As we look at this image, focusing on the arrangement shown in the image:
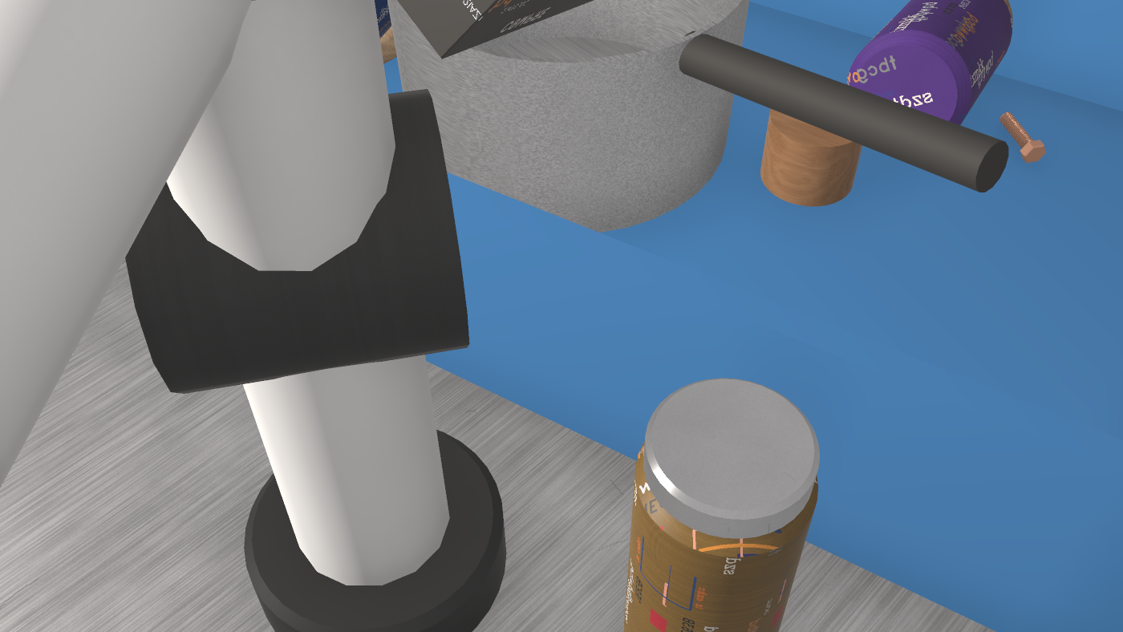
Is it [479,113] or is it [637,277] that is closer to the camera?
[637,277]

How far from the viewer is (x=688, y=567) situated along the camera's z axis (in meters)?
0.358

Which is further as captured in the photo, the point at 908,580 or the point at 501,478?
the point at 501,478

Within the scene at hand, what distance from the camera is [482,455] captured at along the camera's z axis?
1.686ft

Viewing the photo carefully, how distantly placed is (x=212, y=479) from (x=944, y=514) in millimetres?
319

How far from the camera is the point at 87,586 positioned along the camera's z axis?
46.9cm

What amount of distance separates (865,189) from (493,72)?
0.236 meters

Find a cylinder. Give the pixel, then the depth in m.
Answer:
(807, 162), 0.605 m

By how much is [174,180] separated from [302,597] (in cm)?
20.4

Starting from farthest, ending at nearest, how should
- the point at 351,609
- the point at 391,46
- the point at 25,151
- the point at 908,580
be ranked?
1. the point at 391,46
2. the point at 908,580
3. the point at 351,609
4. the point at 25,151

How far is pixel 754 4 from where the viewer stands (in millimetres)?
772

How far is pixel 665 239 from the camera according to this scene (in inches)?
23.98

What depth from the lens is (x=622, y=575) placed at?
1.544ft

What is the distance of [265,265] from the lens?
0.295 m

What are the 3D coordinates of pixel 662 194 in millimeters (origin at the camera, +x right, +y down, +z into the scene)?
(56, -68, 610)

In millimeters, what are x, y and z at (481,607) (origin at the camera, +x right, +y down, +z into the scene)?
(-32, 119, 446)

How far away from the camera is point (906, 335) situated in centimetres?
55.9

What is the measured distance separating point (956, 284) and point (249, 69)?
1.462 ft

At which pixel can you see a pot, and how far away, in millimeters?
[645,108], 557 millimeters
